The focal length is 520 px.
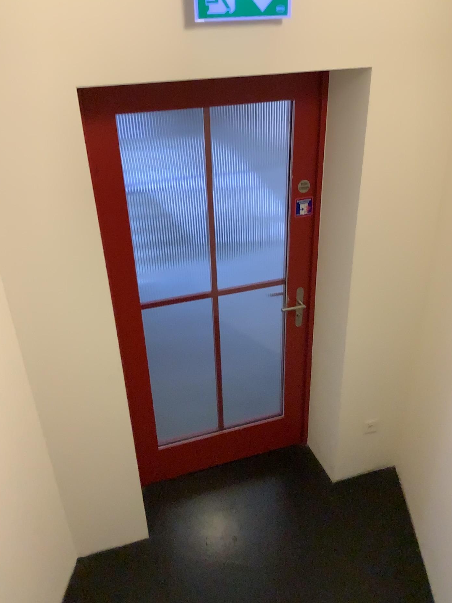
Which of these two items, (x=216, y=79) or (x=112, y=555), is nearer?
(x=216, y=79)

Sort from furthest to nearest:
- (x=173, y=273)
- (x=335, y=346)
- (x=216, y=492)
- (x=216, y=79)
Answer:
(x=173, y=273)
(x=216, y=492)
(x=335, y=346)
(x=216, y=79)

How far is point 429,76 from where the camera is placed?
193cm

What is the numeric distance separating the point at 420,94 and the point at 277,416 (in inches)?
75.5

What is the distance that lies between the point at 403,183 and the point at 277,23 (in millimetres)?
825

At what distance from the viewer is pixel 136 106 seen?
187 cm

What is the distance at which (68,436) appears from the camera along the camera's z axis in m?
2.18

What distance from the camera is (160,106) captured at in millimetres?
1928

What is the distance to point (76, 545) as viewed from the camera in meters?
2.47

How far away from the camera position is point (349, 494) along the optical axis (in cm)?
281

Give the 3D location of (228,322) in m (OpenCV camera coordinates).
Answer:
(0.02, 0.16, 4.11)

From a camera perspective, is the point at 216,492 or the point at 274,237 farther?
the point at 274,237

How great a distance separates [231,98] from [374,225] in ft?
2.56

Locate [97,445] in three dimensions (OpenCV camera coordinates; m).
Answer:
(-0.56, 0.62, 2.26)

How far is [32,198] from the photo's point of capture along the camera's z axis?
1.70 metres

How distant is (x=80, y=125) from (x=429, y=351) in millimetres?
1754

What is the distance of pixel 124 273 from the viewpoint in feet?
7.55

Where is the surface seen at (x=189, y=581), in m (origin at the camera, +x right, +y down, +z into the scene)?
(-0.17, 1.29, 2.40)

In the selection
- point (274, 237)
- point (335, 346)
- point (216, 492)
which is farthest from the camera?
point (274, 237)

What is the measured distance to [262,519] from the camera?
8.84 feet

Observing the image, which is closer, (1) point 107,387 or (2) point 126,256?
(1) point 107,387

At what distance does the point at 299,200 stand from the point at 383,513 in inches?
65.4

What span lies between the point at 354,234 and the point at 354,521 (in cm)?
149
